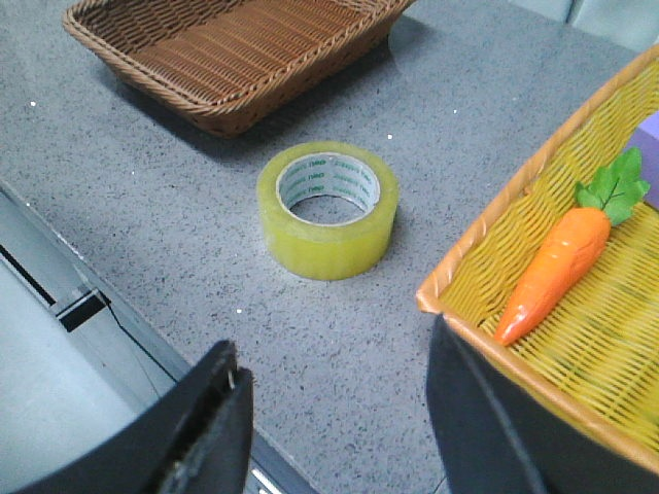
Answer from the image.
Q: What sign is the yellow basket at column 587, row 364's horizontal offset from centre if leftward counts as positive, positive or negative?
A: Negative.
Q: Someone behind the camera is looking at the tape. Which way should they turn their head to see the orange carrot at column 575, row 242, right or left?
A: Right.
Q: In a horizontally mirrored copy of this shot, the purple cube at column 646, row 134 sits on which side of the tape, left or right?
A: Left.
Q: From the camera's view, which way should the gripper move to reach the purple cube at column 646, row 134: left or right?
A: Right.
